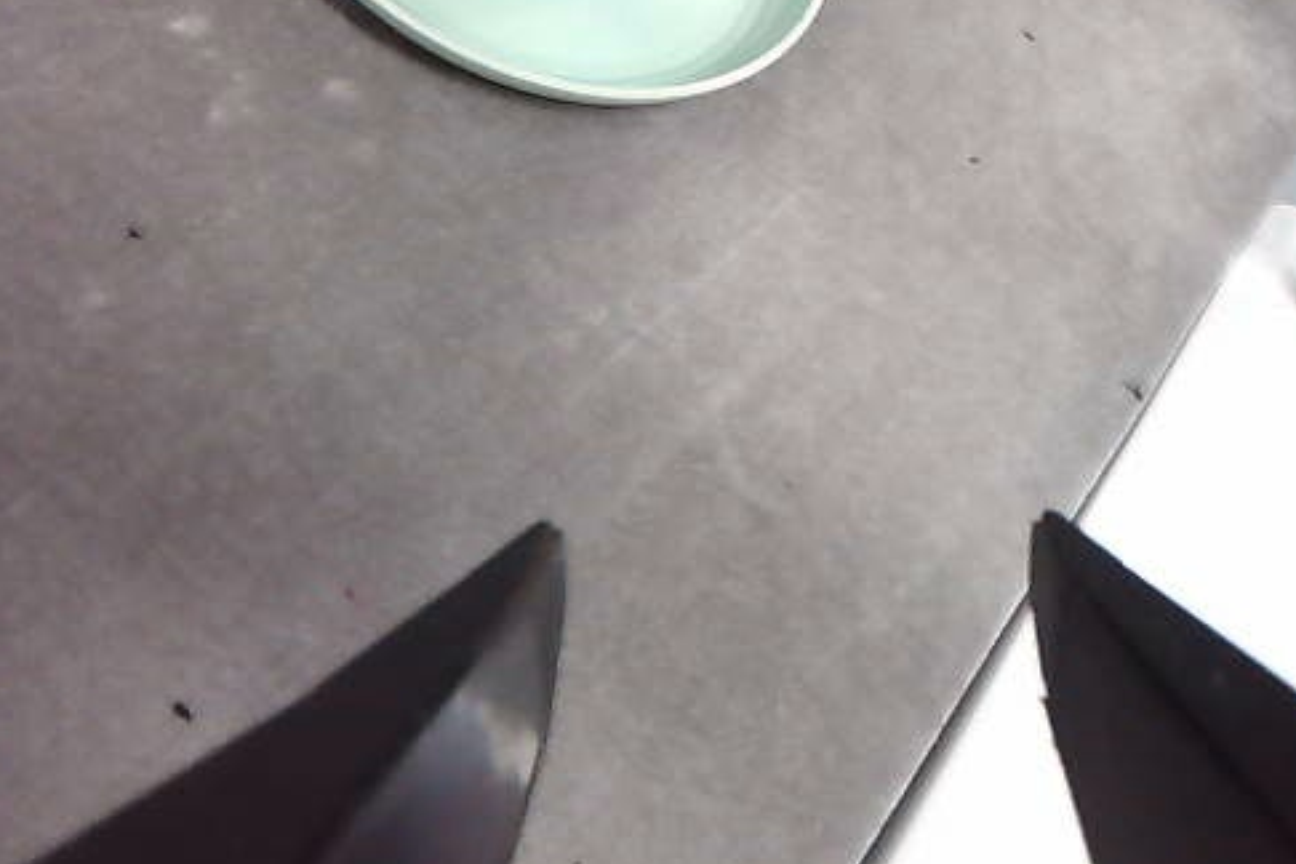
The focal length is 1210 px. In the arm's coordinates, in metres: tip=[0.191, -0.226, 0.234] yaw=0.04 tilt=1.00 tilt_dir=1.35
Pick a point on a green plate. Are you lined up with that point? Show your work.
Green plate: pixel (684, 14)
Spot straight below the gripper: (467, 855)
Offset right in the picture: about 0.032 m
Offset up in the picture: about 0.271 m
Picture right, in the arm's axes = (cos(yaw), sin(yaw)) = (cos(0.04), sin(0.04)) = (0.999, 0.040)
Picture up, in the arm's axes = (-sin(yaw), cos(yaw)) = (-0.040, 0.999)
Move = offset right * picture right + offset up * picture up = 0.032 * (0.999, 0.040) + 0.271 * (-0.040, 0.999) = (0.021, 0.272) m
Target = tip + move = (0.191, -0.226) + (0.021, 0.272) = (0.212, 0.046) m
Length of the move = sqrt(0.021^2 + 0.272^2) = 0.273 m
Lined up (within 0.02 m)? 0.273 >= 0.02, so no
